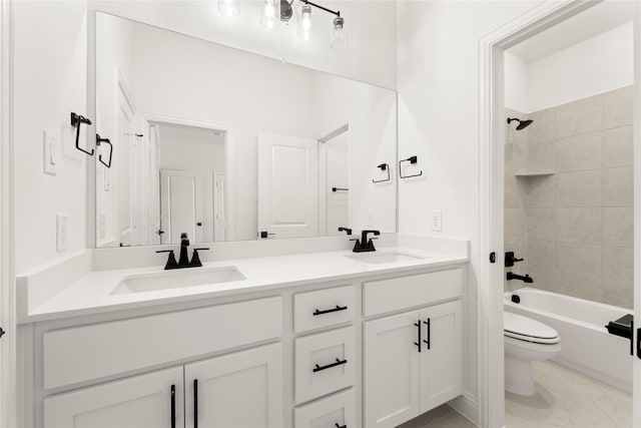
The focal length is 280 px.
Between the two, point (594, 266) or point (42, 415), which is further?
point (594, 266)

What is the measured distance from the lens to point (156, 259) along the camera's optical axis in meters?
1.31

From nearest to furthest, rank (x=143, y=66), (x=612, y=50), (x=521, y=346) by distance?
(x=143, y=66) < (x=521, y=346) < (x=612, y=50)

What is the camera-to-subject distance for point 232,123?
1.53 m

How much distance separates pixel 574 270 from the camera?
2416 mm

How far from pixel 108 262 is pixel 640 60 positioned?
1849 mm

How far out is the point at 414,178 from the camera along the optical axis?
1.89 meters

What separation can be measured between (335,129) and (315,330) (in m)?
1.28

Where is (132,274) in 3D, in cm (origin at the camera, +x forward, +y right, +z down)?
(115, -78, 25)

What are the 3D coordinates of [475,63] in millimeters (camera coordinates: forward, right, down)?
(1483, 827, -803)

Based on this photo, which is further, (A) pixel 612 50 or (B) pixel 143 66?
(A) pixel 612 50

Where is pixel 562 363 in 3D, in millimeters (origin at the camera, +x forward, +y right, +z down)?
(2039, 1777, 1096)

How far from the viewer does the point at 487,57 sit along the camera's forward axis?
1418 millimetres

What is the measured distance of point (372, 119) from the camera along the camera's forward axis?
6.53 feet

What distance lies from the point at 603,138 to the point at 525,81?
34.1 inches

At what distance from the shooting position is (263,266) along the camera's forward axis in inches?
51.9

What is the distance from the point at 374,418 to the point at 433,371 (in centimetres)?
39

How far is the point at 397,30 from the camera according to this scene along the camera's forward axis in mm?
2010

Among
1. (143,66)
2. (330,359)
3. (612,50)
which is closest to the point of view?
(330,359)

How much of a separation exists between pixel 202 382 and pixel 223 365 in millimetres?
74

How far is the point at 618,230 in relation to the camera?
2164mm

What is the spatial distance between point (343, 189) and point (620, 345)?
2.01 m
